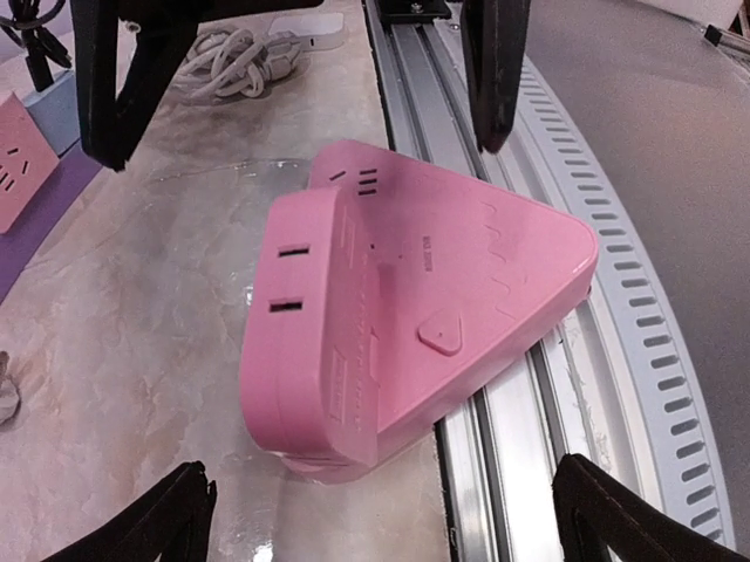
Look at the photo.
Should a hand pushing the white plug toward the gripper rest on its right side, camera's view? no
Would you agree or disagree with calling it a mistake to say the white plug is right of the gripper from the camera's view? agree
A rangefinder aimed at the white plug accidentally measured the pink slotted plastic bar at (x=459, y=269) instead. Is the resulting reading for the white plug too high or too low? too low
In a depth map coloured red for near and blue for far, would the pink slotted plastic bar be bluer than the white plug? no
